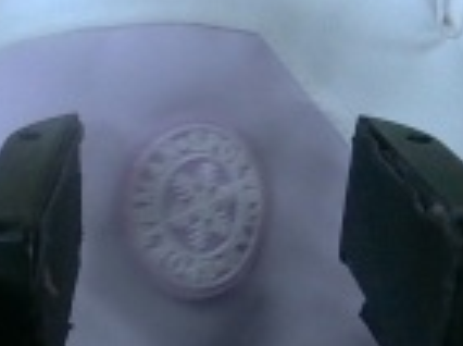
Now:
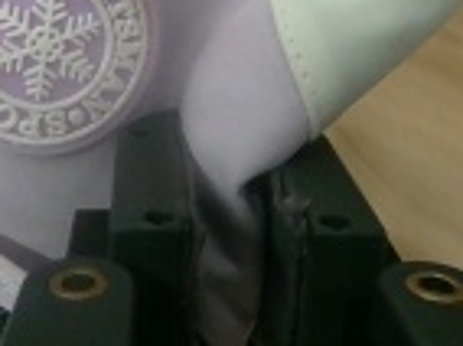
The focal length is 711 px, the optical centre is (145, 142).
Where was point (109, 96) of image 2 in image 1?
moved
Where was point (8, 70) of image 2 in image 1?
moved
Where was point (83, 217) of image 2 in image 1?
moved
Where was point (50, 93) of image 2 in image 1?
moved
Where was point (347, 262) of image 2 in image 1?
on the gripper
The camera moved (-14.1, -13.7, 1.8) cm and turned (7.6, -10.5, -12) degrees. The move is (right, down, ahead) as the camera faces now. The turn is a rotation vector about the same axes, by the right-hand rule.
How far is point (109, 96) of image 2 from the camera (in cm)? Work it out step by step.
In image 1: it moved, so can't triangulate
Depth by eye ≈ 8.8 cm
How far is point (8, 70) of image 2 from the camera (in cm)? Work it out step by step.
In image 1: it moved, so can't triangulate
Depth by eye ≈ 8.5 cm
